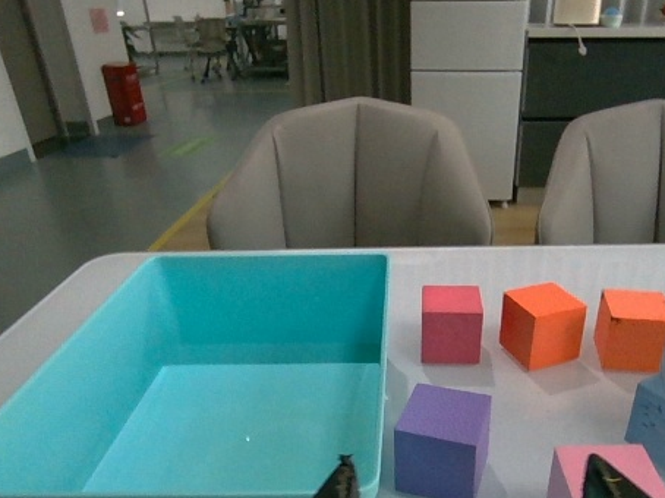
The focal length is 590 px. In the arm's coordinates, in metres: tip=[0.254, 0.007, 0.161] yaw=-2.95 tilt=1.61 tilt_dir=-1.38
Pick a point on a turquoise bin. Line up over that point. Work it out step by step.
Turquoise bin: pixel (153, 463)
Where the gripper would land: below the image
Gap right in the image ~ -0.197 m
Gap up in the image ~ 0.287 m
Image right, in the arm's axes = (cos(yaw), sin(yaw)) = (cos(-2.95), sin(-2.95)) = (-0.982, -0.190)
Image up, in the arm's axes = (-sin(yaw), cos(yaw)) = (0.190, -0.982)
Move = gap right * image right + gap up * image up = -0.197 * (-0.982, -0.190) + 0.287 * (0.190, -0.982) = (0.248, -0.244) m
Goal = tip + move = (0.254, 0.007) + (0.248, -0.244) = (0.502, -0.237) m
Distance to move = sqrt(0.248**2 + (-0.244)**2) = 0.348 m
Lined up before moving (within 0.02 m)? 0.348 >= 0.02, so no
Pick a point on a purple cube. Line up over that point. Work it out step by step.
Purple cube: pixel (441, 431)
Where the gripper would land: below the image
Gap right in the image ~ 0.027 m
Gap up in the image ~ 0.243 m
Image right, in the arm's axes = (cos(yaw), sin(yaw)) = (cos(-2.95), sin(-2.95)) = (-0.982, -0.190)
Image up, in the arm's axes = (-sin(yaw), cos(yaw)) = (0.190, -0.982)
Move = gap right * image right + gap up * image up = 0.027 * (-0.982, -0.190) + 0.243 * (0.190, -0.982) = (0.020, -0.244) m
Goal = tip + move = (0.254, 0.007) + (0.020, -0.244) = (0.274, -0.237) m
Distance to move = sqrt(0.020**2 + (-0.244)**2) = 0.245 m
Lined up before moving (within 0.02 m)? 0.245 >= 0.02, so no
